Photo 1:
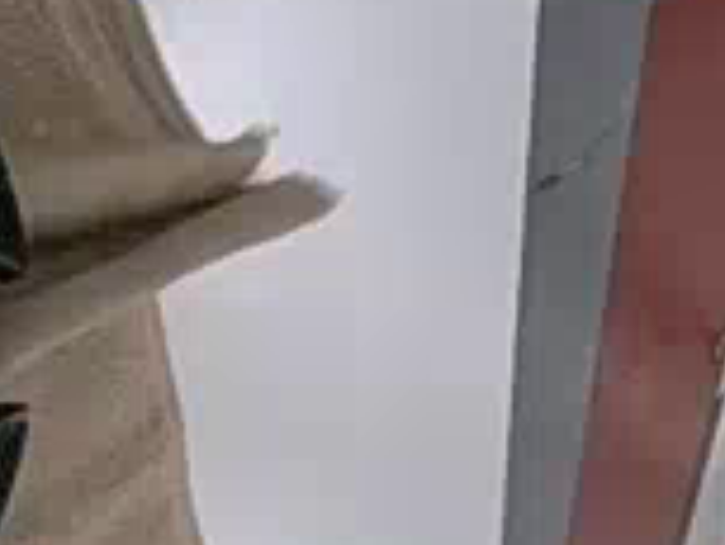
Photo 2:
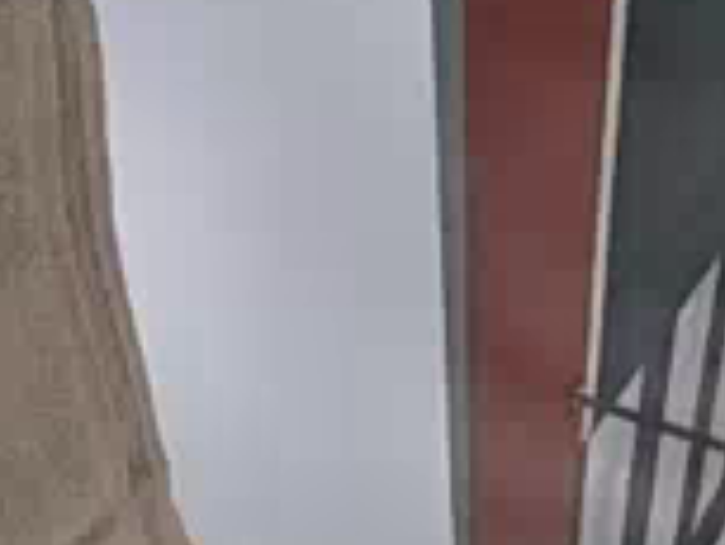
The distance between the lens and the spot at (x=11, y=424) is 12.8 inches.
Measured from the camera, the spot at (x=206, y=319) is 16.6 inches away.
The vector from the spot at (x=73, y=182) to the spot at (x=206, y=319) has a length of 4.6 inches.
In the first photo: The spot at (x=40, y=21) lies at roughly 11.5 inches from the camera.
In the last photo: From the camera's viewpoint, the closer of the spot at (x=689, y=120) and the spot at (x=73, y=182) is the spot at (x=73, y=182).
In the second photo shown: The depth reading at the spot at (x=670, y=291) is 168.4 inches.
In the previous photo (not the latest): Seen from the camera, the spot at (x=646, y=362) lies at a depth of 119.6 inches.
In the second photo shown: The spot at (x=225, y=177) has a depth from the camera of 16.1 inches.
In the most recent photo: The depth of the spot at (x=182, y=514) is 17.3 inches.
